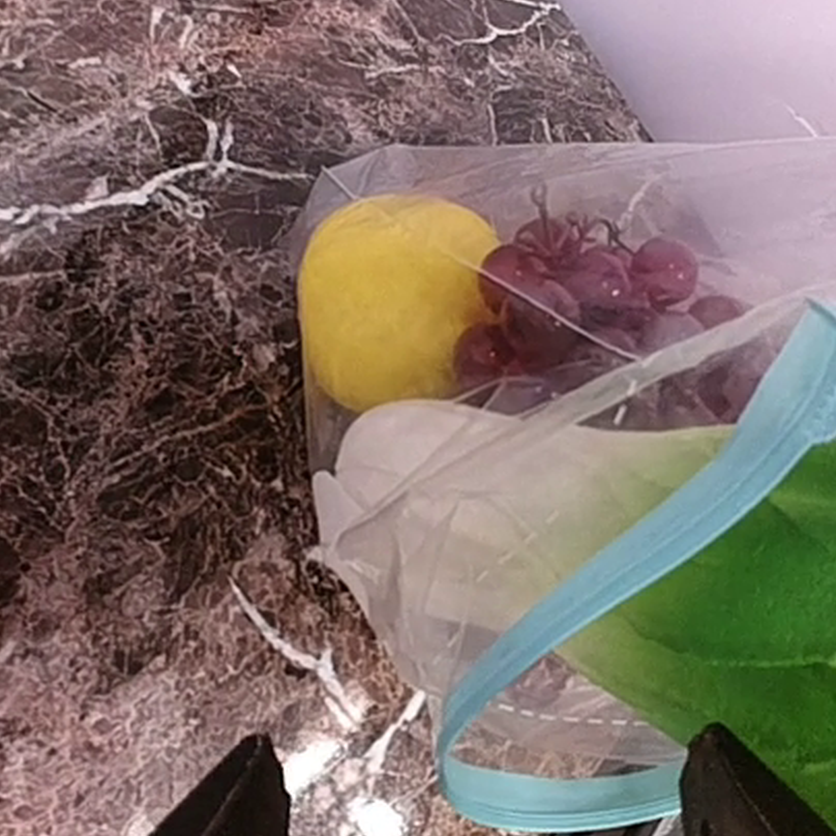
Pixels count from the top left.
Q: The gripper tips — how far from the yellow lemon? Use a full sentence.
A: The yellow lemon sits 6.1in from the gripper's fingertips.
